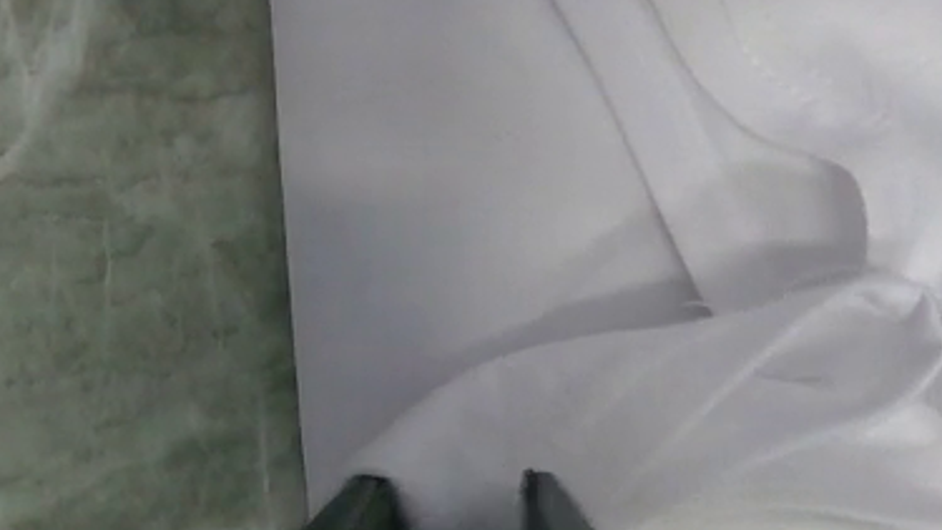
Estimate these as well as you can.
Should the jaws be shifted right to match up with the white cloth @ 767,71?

yep

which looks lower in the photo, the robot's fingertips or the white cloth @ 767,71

The robot's fingertips are lower in the photo.

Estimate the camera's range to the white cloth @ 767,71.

Close to 19.6 centimetres.

